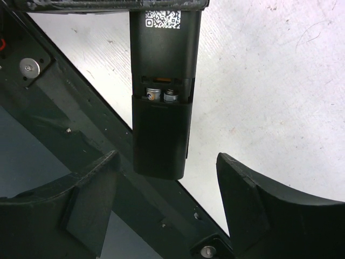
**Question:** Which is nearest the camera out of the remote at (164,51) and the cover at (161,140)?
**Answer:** Looks like the remote.

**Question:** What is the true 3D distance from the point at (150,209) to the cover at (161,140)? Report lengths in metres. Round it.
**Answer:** Roughly 0.29m.

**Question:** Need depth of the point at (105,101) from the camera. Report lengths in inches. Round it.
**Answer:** Around 13in.

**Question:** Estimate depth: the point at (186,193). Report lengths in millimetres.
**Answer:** It's 380mm away.

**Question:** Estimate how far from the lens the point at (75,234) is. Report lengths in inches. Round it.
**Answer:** Depth: 3in.

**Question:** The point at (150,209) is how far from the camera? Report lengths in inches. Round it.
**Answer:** It's about 15in away.

